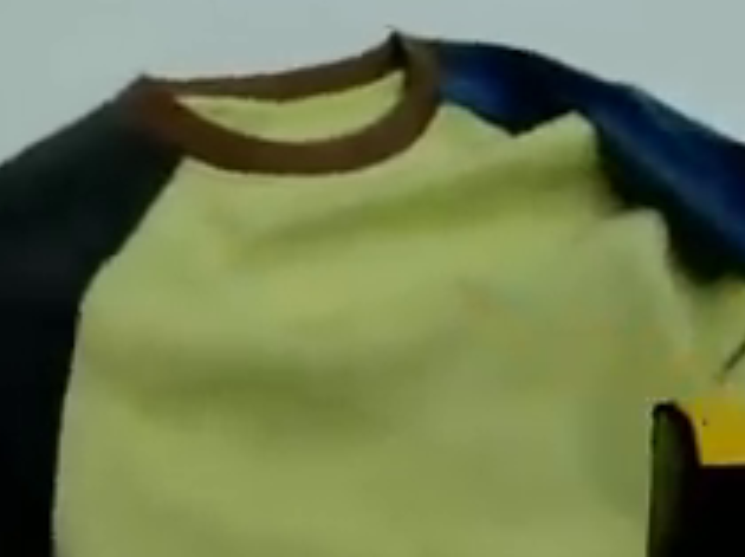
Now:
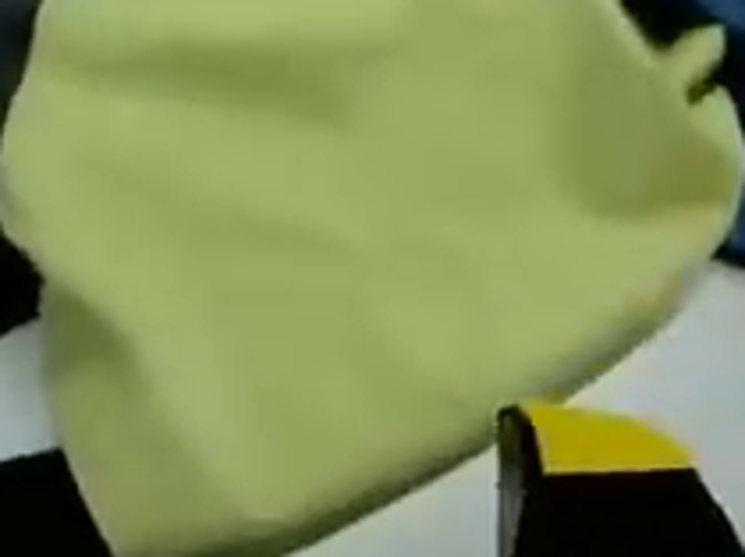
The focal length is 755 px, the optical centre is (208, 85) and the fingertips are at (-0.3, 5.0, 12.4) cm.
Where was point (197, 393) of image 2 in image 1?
out of view
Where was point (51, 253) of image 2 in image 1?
out of view
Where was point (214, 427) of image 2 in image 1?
out of view
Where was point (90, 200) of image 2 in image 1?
[142, 555]
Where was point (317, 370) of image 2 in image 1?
out of view
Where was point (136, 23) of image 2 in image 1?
[177, 315]
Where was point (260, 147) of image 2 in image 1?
[305, 463]
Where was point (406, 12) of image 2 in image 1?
[454, 280]
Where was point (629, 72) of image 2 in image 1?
[677, 351]
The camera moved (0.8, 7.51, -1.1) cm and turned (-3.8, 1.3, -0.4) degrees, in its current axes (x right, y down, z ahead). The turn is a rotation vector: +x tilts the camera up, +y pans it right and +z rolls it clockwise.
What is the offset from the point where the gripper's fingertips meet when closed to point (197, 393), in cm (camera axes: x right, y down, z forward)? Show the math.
In image 1: out of view, so can't triangulate
Depth by eye ≈ 13.6 cm
Right of the camera ≈ -0.2 cm
Down from the camera ≈ 5.9 cm
Offset = (right, down, depth) - fingertips = (-0.2, 5.9, 13.6) - (-0.3, 5.0, 12.4) = (0.1, 0.9, 1.2) cm
Between the fingers? maybe
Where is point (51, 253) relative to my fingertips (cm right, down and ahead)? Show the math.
In image 1: out of view, so can't triangulate
Depth by eye ≈ 14.9 cm
Right of the camera = (x - centre x) · depth / focal length = (51 - 208) · 14.9 / 755 = -3.1 cm
Down from the camera = (y - centre y) · depth / focal length = (253 - 85) · 14.9 / 755 = 3.3 cm
Offset = (right, down, depth) - fingertips = (-3.1, 3.3, 14.9) - (-0.3, 5.0, 12.4) = (-2.8, -1.7, 2.5) cm
Between the fingers? no
